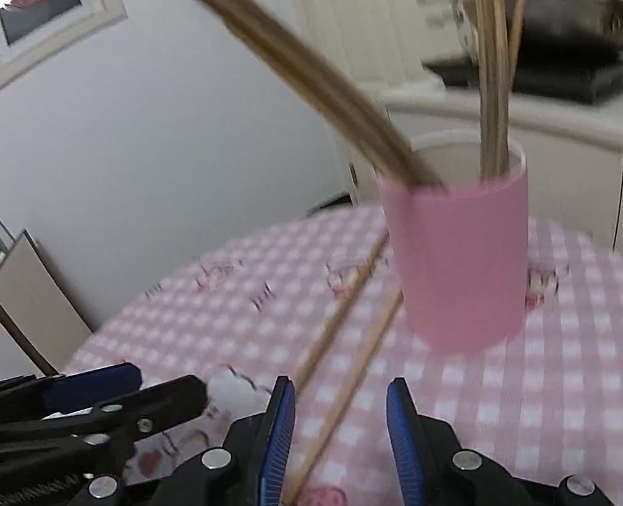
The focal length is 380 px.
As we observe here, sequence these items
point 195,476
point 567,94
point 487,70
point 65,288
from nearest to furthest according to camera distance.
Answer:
point 195,476 → point 487,70 → point 567,94 → point 65,288

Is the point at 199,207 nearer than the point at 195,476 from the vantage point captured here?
No

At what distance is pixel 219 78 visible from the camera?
4.650 feet

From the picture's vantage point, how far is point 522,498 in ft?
0.193

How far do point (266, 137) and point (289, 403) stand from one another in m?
1.603

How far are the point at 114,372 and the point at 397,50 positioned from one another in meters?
1.241

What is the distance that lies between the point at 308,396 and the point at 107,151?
1.434 meters

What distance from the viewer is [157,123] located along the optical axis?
137.2 cm

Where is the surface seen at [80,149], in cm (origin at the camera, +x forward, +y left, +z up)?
(125.0, 89.4, 41.9)

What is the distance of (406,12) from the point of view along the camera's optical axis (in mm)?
977

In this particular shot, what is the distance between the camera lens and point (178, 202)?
1524 millimetres

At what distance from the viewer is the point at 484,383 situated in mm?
189

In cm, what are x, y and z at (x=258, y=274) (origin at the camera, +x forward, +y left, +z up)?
(35.9, 5.0, -1.9)

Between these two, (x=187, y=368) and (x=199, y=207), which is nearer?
(x=187, y=368)

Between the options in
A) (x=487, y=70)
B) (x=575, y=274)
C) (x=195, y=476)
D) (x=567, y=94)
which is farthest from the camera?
(x=567, y=94)

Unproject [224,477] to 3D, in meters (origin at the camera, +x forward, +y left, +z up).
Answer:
(0.070, 0.019, -0.047)

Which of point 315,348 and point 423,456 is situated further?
point 315,348

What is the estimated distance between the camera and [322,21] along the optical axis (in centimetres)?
133.5

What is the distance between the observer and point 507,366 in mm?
193

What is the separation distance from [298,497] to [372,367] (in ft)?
0.302

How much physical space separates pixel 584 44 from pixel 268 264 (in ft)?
1.638

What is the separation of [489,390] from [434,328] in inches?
1.95

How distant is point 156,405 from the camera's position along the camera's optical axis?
12.8 centimetres
